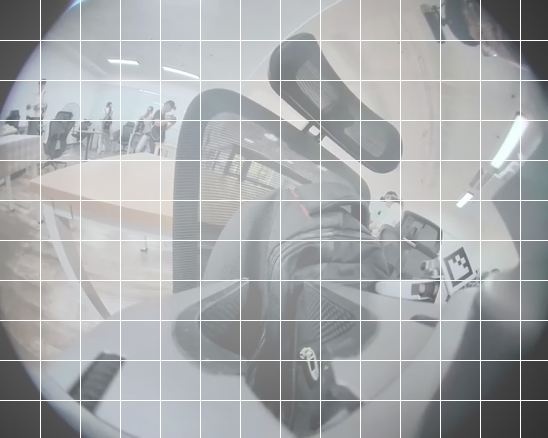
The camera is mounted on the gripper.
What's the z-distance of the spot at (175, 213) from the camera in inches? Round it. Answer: 7 inches.
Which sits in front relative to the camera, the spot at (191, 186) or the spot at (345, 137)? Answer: The spot at (191, 186).
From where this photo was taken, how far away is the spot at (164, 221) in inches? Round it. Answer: 7 inches.
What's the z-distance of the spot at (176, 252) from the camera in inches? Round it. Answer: 7 inches.
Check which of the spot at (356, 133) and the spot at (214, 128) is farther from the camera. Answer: The spot at (356, 133).
